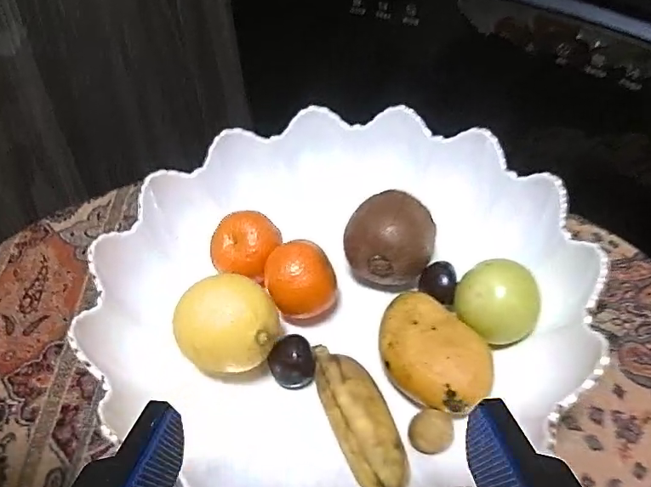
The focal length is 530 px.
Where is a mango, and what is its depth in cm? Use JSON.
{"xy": [433, 355], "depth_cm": 25.4}
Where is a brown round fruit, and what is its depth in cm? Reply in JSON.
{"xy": [389, 238], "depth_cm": 30.0}
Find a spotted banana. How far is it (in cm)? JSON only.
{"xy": [363, 429], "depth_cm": 23.3}
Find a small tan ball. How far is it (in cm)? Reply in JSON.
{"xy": [430, 433], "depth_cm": 24.1}
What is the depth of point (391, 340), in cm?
27.0
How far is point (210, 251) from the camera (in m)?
0.33
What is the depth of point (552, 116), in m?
0.38
